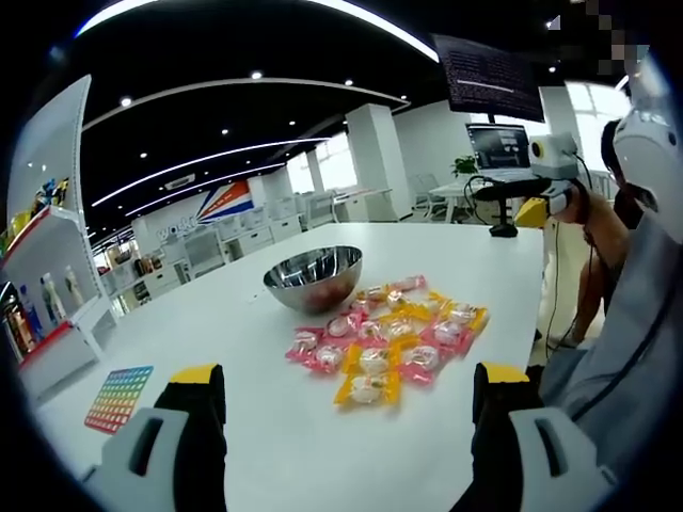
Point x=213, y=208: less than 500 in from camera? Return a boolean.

True

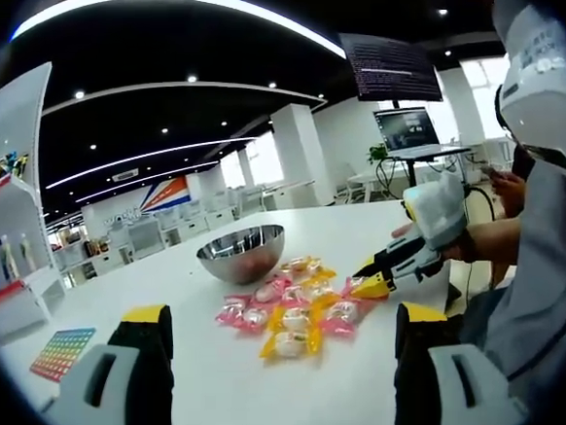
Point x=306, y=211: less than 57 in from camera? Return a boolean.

True

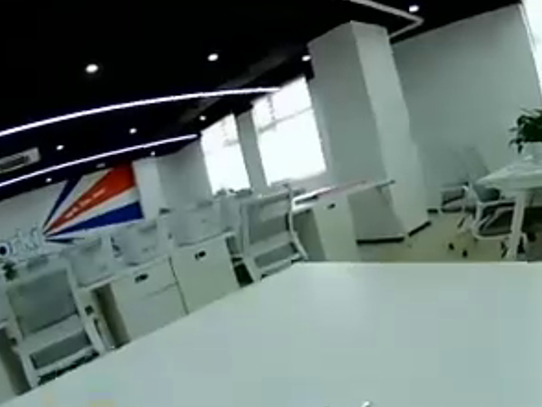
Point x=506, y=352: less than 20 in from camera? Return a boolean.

True

